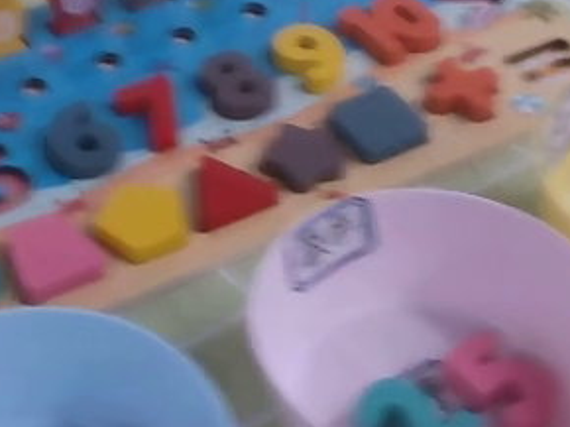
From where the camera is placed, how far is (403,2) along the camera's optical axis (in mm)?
556

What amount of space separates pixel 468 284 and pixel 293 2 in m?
0.20

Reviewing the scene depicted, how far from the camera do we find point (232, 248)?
0.45 m

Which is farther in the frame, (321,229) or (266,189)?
(266,189)

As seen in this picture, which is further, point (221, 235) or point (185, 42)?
point (185, 42)

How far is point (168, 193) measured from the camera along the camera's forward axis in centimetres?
45.7

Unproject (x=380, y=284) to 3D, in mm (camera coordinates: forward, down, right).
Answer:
(429, 25, 34)

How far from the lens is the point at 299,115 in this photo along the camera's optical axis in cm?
50.7

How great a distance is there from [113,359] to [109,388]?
0.01m

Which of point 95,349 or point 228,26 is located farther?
point 228,26

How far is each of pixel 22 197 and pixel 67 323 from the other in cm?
10.9

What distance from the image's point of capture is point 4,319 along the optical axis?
37.0cm

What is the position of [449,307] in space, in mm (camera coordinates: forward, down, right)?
(429, 34, 59)

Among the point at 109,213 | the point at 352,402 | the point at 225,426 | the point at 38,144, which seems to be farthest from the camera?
the point at 38,144

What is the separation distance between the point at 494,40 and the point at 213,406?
0.878ft

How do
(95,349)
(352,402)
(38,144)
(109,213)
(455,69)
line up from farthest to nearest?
(455,69), (38,144), (109,213), (352,402), (95,349)

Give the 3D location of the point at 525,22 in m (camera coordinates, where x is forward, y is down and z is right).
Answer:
(0.562, -0.087, 0.110)

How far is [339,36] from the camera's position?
1.804 feet

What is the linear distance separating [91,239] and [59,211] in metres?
0.02

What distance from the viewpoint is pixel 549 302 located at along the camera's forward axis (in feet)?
1.33

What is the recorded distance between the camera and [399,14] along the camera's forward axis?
0.56 metres

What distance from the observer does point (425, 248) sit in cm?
42.3

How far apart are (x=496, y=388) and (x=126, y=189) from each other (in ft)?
0.52
